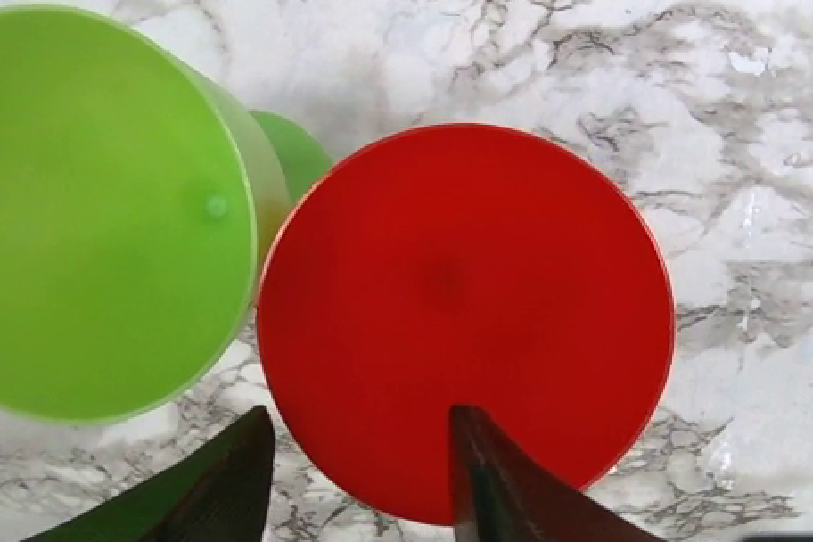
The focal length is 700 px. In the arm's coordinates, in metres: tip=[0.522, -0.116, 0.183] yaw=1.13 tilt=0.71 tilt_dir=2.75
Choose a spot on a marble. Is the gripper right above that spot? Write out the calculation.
Marble: pixel (747, 56)
Where the gripper would land: (361, 420)
Error right in the image ≈ 0.146 m
Error up in the image ≈ 0.107 m
Image right, in the arm's axes = (cos(yaw), sin(yaw)) = (cos(1.13), sin(1.13)) = (0.427, 0.904)
Image up, in the arm's axes = (-sin(yaw), cos(yaw)) = (-0.904, 0.427)
Move = error right · image right + error up · image up = 0.146 · (0.427, 0.904) + 0.107 · (-0.904, 0.427) = (-0.034, 0.178) m
Goal = tip + move = (0.522, -0.116) + (-0.034, 0.178) = (0.488, 0.062) m
Length of the move = √((-0.034)² + 0.178²) = 0.181 m
Lined up (within 0.02 m)? 0.181 ≥ 0.02, so no
